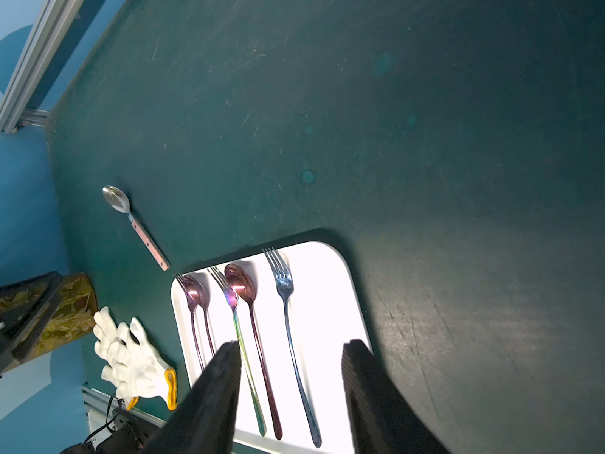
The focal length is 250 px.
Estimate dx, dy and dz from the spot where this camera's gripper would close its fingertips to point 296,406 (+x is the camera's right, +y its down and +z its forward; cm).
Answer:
(-0.7, 14.9, 21.1)

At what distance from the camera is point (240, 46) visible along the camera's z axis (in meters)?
0.30

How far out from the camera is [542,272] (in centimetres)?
19.0

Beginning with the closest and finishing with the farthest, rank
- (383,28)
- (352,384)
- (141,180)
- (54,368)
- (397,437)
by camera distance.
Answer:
(397,437), (352,384), (383,28), (141,180), (54,368)

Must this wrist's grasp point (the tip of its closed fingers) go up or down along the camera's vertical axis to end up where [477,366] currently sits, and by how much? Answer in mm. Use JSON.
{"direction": "down", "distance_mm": 55}

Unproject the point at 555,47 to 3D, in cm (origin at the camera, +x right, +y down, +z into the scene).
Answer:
(16.5, -11.0, 17.4)

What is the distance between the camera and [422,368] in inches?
9.28

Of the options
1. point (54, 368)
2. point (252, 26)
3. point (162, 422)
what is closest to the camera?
point (252, 26)

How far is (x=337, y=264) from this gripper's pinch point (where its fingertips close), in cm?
16.8

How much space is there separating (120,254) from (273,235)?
0.39m

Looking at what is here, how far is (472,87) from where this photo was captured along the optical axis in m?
0.20

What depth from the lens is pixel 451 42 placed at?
0.657 feet

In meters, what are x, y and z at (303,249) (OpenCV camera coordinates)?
(0.000, 0.022, 0.278)

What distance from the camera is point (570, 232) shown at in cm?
18.1

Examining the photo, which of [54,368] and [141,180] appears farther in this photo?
[54,368]

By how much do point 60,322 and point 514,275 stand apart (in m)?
0.79

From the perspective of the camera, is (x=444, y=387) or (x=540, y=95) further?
(x=444, y=387)

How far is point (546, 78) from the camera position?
17.8cm

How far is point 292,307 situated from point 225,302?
0.11m

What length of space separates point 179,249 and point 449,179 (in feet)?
1.23

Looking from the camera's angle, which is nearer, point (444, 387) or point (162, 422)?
point (444, 387)

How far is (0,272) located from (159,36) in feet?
2.25

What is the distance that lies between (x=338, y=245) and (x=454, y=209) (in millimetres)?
103

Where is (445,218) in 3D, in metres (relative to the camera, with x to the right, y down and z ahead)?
(0.115, -0.007, 0.215)

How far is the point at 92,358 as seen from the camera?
653 mm

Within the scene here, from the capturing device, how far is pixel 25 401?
617mm

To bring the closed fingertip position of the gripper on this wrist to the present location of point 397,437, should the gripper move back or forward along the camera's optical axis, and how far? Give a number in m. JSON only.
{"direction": "back", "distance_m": 0.036}
